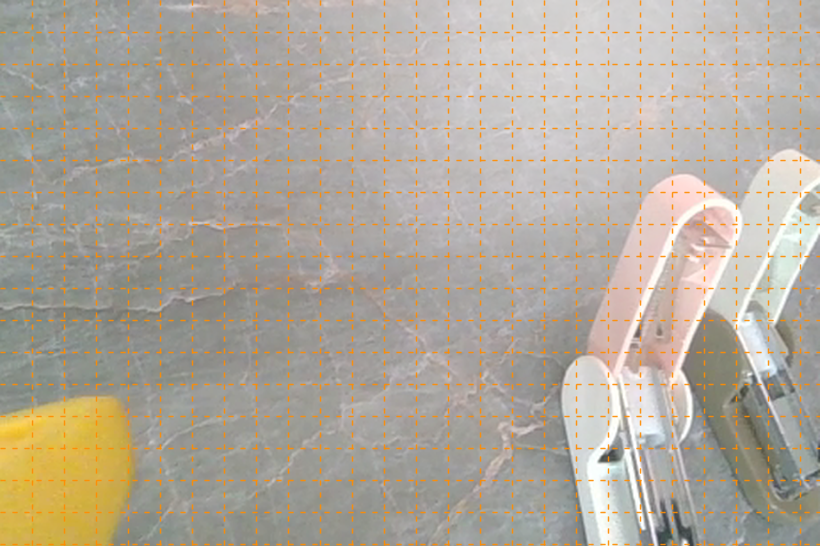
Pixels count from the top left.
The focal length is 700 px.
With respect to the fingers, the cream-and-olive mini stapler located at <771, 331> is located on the right.
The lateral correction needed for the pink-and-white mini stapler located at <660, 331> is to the right.
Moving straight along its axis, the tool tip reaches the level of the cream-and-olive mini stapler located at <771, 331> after 4.3in.
